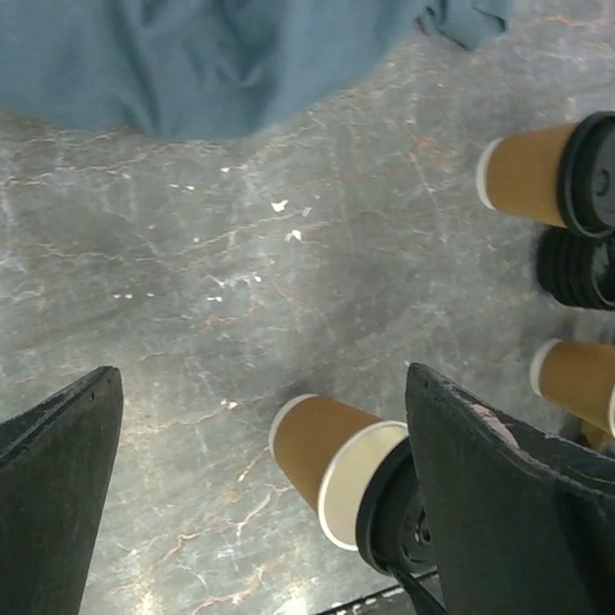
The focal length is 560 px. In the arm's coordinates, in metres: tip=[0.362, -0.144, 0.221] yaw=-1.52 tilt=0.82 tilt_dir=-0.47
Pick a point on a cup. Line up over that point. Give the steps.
Cup: at (566, 173)
Going straight down, the gripper lands at: (98, 280)
Offset right in the image ~ 0.298 m
Offset up in the image ~ 0.065 m
Image right, in the arm's axes = (cos(yaw), sin(yaw)) = (cos(-1.52), sin(-1.52)) = (0.051, -0.999)
Image up, in the arm's axes = (-sin(yaw), cos(yaw)) = (0.999, 0.051)
Move = offset right * image right + offset up * image up = 0.298 * (0.051, -0.999) + 0.065 * (0.999, 0.051) = (0.080, -0.294) m
New position = tip + move = (0.362, -0.144) + (0.080, -0.294) = (0.442, -0.438) m
Distance to move = sqrt(0.080**2 + (-0.294)**2) = 0.305 m
Already lined up (within 0.02 m)? 0.305 >= 0.02, so no
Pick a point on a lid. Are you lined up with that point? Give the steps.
Lid: at (609, 154)
Going straight down, the gripper lands at: (98, 280)
Offset right in the image ~ 0.324 m
Offset up in the image ~ 0.078 m
Image right, in the arm's axes = (cos(yaw), sin(yaw)) = (cos(-1.52), sin(-1.52)) = (0.051, -0.999)
Image up, in the arm's axes = (-sin(yaw), cos(yaw)) = (0.999, 0.051)
Move = offset right * image right + offset up * image up = 0.324 * (0.051, -0.999) + 0.078 * (0.999, 0.051) = (0.094, -0.320) m
New position = tip + move = (0.362, -0.144) + (0.094, -0.320) = (0.456, -0.464) m
Distance to move = sqrt(0.094**2 + (-0.320)**2) = 0.334 m
Lined up (within 0.02 m)? 0.334 >= 0.02, so no
